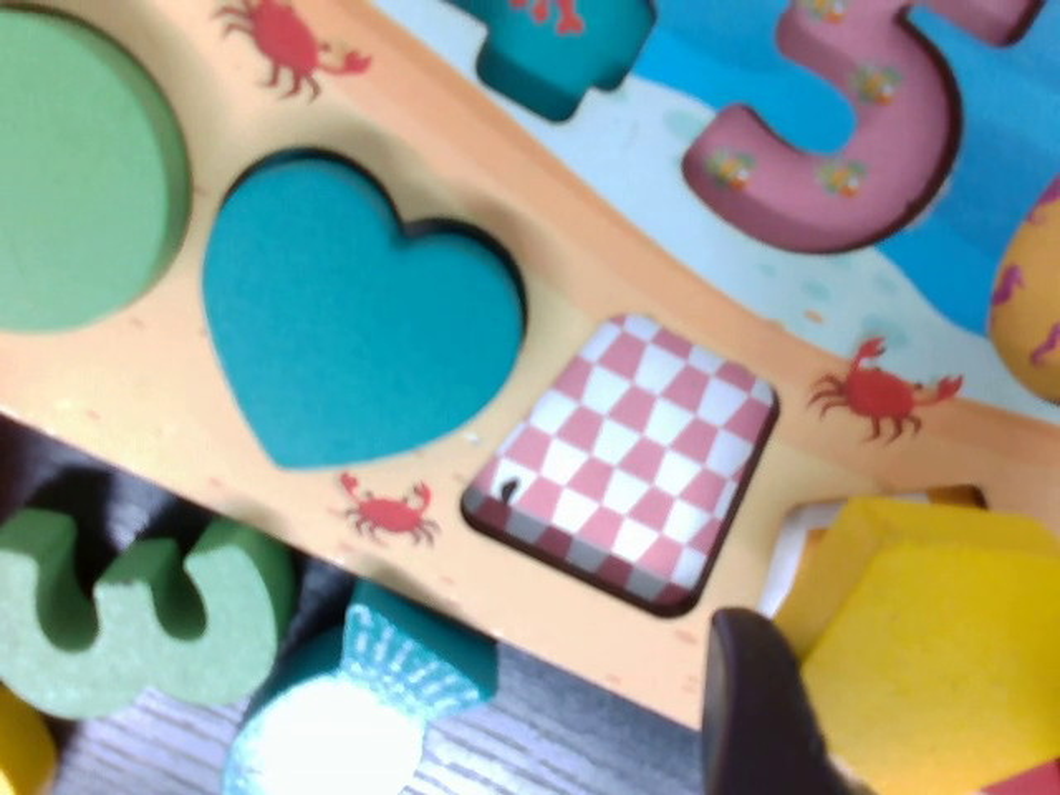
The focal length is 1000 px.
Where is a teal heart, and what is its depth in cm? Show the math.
Position in the image: (366, 332)
Opposite edges: (317, 155), (410, 449)
Span in pixels = √((410 − 317)² + (449 − 155)²) = 308 px
True span ≈ 3.5 cm
Distance = focal length × true span / span in pixels = 1000 × 3.5 / 308 = 11.4 cm
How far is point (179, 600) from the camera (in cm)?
13.3
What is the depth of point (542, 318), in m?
0.120
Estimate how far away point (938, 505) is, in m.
0.113
